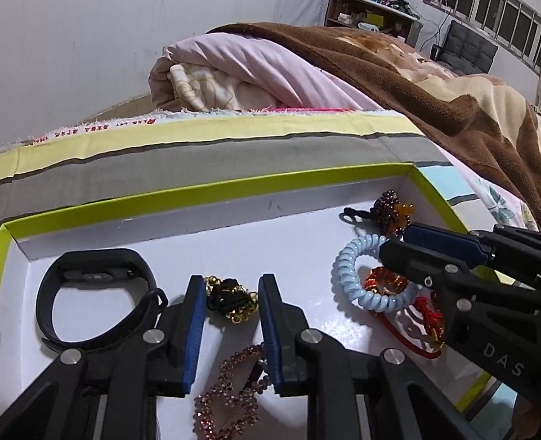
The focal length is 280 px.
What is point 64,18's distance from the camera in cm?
56.0

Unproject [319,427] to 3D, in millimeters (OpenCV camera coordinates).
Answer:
(12, 44, 46)

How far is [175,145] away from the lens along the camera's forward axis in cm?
20.3

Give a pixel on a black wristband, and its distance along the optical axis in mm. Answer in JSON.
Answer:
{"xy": [91, 276], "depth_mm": 112}

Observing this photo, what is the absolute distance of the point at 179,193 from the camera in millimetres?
133

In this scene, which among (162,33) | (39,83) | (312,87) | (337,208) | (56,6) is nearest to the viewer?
(337,208)

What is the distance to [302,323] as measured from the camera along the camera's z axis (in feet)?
0.286

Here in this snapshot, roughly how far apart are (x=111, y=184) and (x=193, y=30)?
125.5cm

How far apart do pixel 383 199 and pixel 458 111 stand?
0.509 meters

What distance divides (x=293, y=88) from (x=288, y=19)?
1.571 m

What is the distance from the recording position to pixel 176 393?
0.202 feet

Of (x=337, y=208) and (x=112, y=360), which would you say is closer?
(x=112, y=360)

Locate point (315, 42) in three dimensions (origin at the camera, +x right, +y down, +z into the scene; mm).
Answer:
(107, -365, 484)

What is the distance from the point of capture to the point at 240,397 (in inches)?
3.79

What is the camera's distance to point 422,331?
13.5 centimetres

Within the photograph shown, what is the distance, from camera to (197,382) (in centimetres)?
10.2

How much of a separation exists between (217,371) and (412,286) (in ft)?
0.367

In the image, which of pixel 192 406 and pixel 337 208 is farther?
pixel 337 208

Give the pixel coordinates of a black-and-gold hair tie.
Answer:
[233,301]

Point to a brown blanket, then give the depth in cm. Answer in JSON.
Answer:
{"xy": [437, 92], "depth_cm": 52.1}

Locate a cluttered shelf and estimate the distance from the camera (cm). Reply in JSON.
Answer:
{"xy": [370, 6], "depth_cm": 164.9}

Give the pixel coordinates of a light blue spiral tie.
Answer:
(352, 276)

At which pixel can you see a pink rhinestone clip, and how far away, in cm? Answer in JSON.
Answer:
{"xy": [230, 402], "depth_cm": 9.5}
